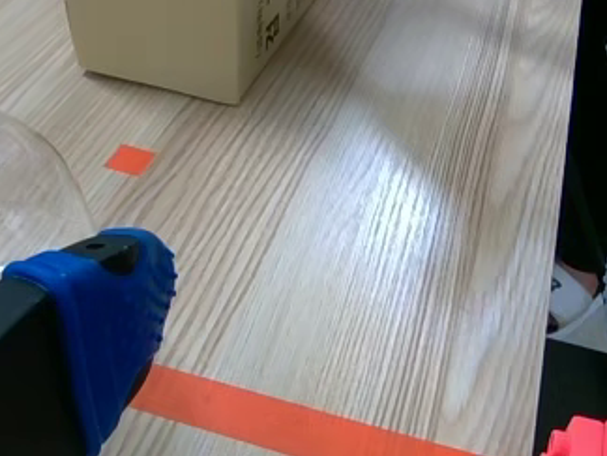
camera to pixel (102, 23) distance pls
Around 39cm.
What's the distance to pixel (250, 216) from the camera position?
Around 34cm.
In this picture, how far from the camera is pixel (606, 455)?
Around 21cm.
